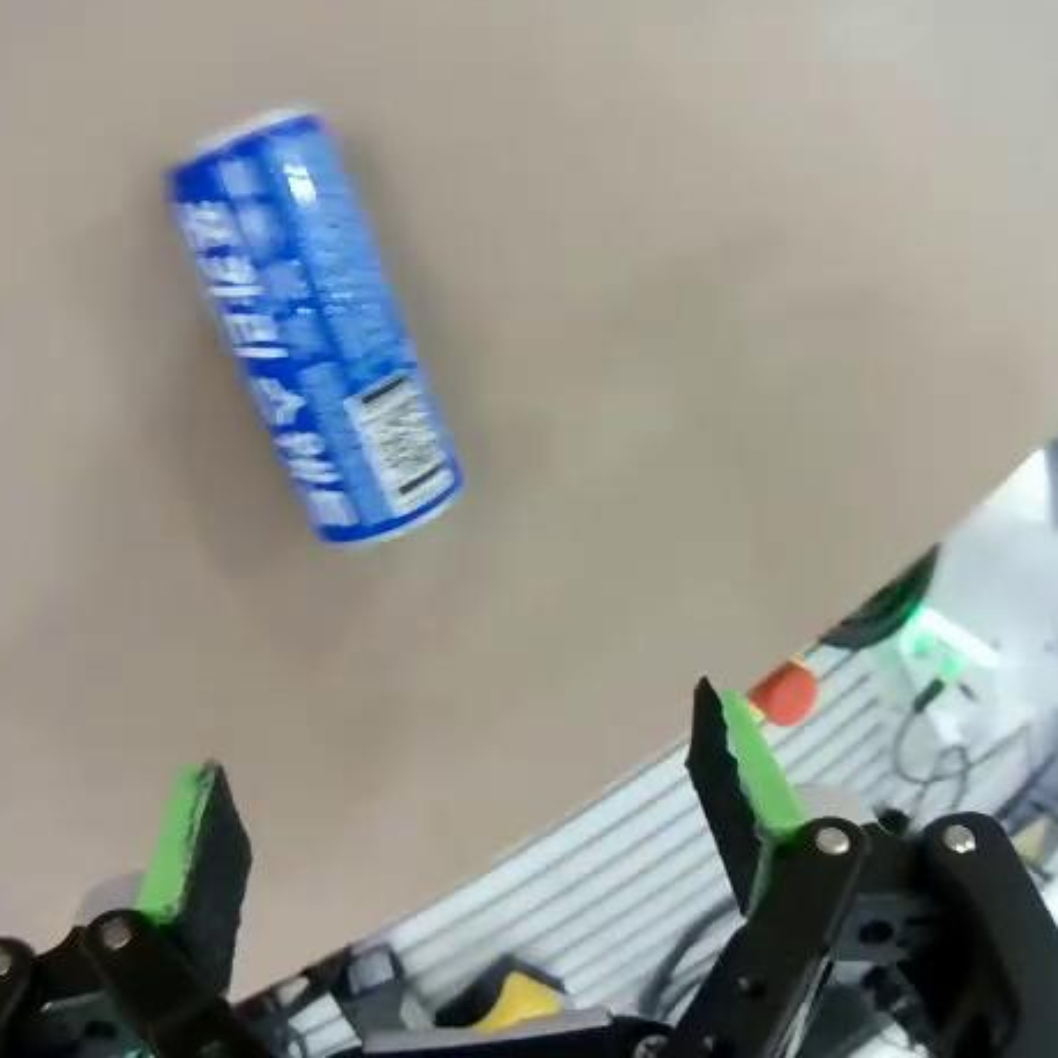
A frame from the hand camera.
**Can I get the width of the can at (316,328)?
A: 3 centimetres
B: 5 centimetres**
B: 5 centimetres

**Length of the can at (316,328) (longest side)?
A: 13 centimetres
B: 23 centimetres
C: 42 centimetres**
A: 13 centimetres

